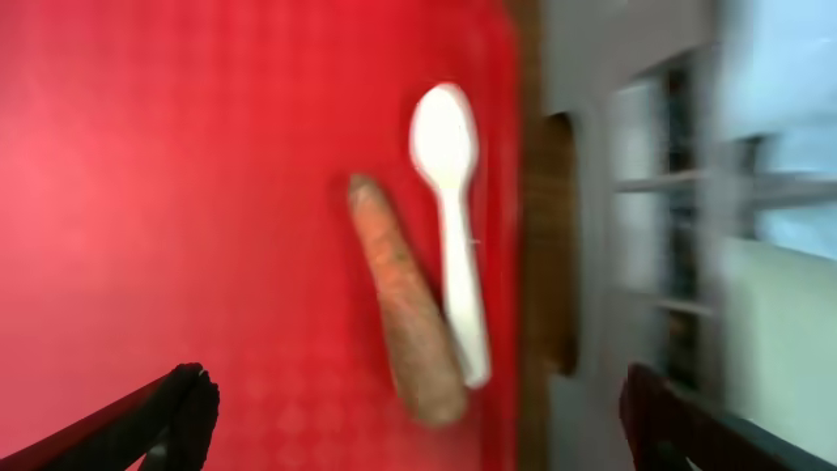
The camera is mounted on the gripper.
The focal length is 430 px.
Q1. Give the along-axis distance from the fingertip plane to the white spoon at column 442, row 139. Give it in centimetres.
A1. 16.1cm

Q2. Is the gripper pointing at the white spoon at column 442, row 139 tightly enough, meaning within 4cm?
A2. Yep

